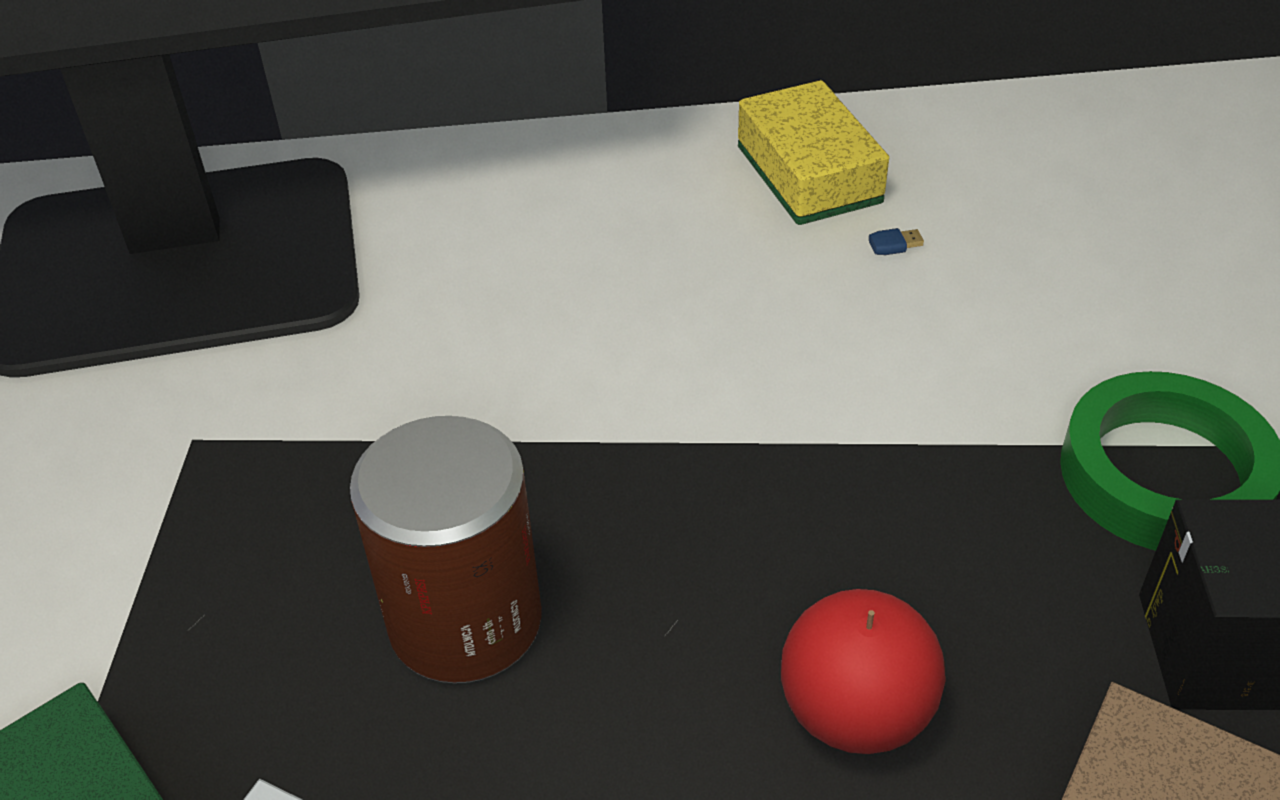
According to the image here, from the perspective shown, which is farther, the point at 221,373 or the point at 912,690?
the point at 221,373

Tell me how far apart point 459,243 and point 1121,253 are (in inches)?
16.28

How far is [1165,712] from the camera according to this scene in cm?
55.7

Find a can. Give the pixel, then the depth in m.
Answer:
[449, 546], 0.562 m

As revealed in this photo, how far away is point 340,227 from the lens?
867mm

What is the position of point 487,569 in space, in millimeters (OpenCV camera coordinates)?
(-65, 72, 583)

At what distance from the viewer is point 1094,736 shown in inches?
21.66

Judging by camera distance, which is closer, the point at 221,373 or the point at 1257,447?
the point at 1257,447

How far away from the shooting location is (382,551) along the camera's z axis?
0.574m

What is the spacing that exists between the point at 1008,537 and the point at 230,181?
549 millimetres

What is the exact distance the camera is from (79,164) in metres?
0.941

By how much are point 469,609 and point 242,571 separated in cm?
15.6

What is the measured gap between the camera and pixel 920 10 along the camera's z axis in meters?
2.618

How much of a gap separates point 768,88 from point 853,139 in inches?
63.79

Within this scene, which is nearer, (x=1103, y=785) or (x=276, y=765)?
(x=1103, y=785)

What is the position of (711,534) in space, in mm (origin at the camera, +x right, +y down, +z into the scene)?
(36, 69, 696)

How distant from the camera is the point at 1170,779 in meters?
0.536

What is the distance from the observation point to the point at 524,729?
0.619 m

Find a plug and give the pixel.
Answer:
[894, 241]
